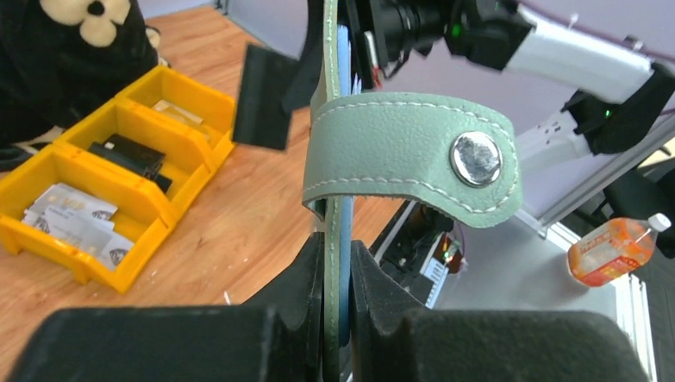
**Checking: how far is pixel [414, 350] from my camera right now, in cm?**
3.2 cm

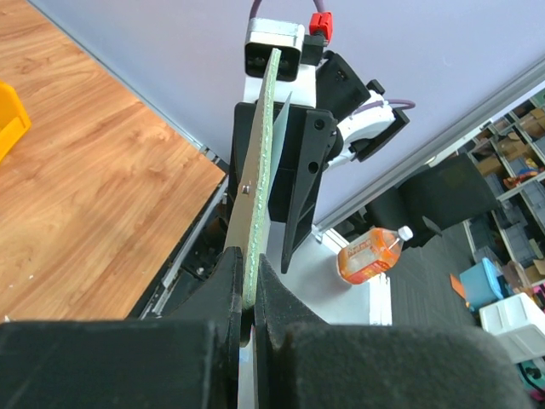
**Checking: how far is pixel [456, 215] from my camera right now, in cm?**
238.2 cm

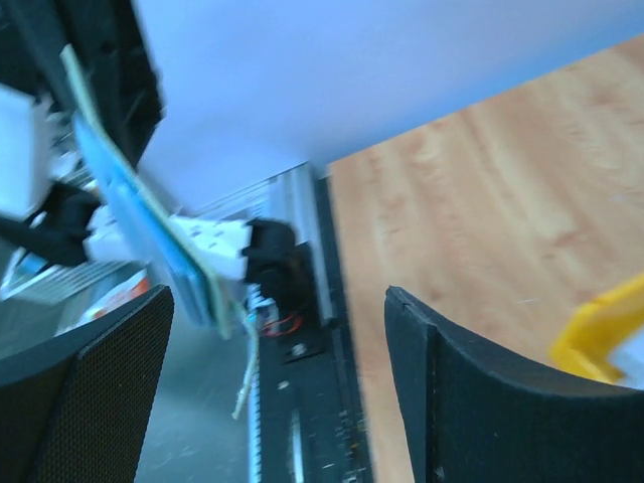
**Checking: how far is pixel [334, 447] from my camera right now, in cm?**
50.0 cm

